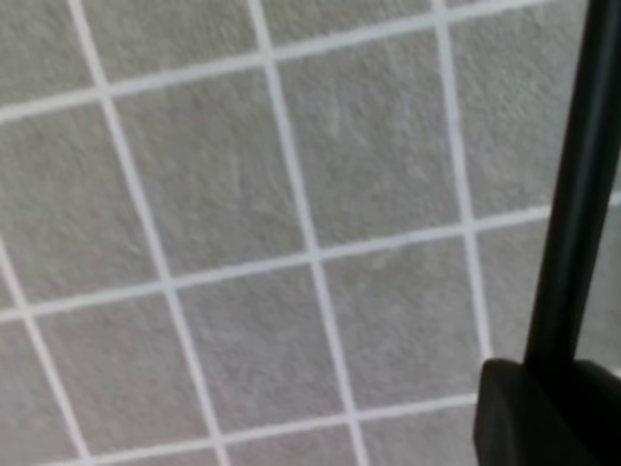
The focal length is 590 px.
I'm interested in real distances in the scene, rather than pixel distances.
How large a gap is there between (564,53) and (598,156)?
0.059 m

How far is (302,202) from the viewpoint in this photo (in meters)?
0.148

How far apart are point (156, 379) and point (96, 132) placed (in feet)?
0.224

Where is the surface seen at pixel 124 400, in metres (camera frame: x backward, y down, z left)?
(-0.167, 0.042, 0.049)

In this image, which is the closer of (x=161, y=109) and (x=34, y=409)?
(x=161, y=109)

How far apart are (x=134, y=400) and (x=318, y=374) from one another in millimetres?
52

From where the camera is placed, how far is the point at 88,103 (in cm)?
14.0

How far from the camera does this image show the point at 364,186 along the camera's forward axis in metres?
0.146

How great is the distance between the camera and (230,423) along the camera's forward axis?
16.9cm

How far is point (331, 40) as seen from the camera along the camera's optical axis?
135 millimetres

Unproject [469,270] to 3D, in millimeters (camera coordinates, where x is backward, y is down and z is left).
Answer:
(-153, 5, -44)

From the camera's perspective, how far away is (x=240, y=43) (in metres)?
0.136

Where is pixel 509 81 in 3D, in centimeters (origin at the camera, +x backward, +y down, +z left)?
(-13.8, -3.9, -4.9)

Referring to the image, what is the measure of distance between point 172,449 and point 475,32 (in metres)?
0.137

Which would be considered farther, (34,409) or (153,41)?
(34,409)

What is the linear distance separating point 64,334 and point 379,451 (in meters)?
0.094

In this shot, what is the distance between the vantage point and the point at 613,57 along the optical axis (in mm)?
85

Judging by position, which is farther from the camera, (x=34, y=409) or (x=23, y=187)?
(x=34, y=409)

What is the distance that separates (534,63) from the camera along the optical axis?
13.7 centimetres

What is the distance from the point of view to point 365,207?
0.148 meters
